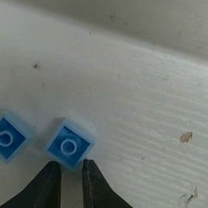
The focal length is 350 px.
The camera sees the blue brick at (69,145) at a depth of 0.14 m.
In this image, the depth of the surface at (168,70) is roughly 0.15 m.
The surface at (105,176) has a depth from the camera of 0.15 m.
